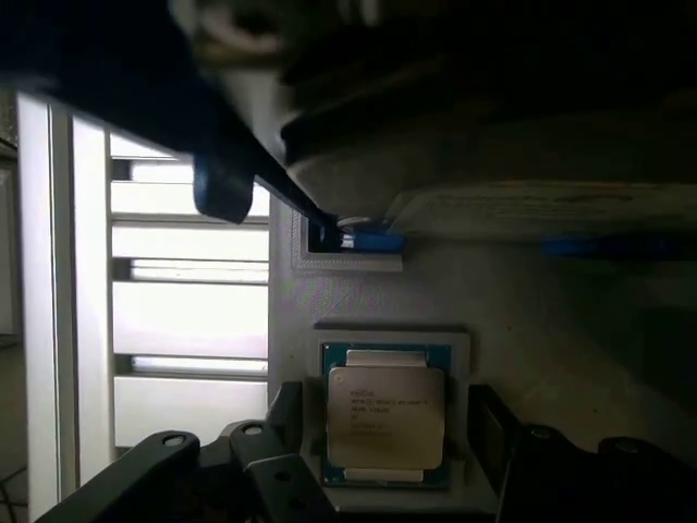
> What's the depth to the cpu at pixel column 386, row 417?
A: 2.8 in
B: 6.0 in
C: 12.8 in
B
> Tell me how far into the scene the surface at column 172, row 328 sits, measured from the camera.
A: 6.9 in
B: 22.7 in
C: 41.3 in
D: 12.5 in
A
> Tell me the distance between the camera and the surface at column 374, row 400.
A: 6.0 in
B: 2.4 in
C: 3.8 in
A
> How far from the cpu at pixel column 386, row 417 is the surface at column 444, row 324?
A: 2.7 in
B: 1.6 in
B
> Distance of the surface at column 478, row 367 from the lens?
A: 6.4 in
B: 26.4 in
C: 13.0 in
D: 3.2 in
A
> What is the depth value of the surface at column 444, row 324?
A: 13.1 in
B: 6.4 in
B
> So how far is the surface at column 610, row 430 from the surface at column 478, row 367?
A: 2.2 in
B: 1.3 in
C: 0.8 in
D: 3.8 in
A
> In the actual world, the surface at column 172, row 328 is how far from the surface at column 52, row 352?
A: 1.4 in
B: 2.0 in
B
